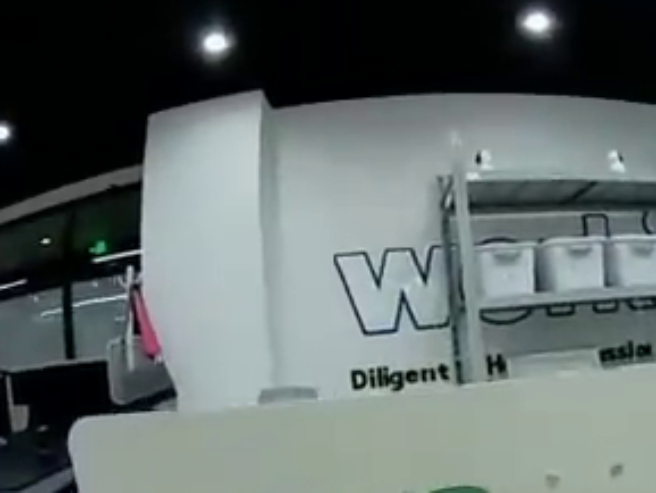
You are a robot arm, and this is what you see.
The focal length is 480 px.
Q1. is the camera less than 4.9 m away from the surface at (359, 348)
A: No B: Yes
A1. B

Q2. Out of the surface at (191, 244) and the surface at (598, 296), which is closer in?
A: the surface at (191, 244) B: the surface at (598, 296)
A2. B

Q3. How far off is the surface at (244, 301) from whoever took this picture?
A: 1.4 m B: 2.4 m
A3. B

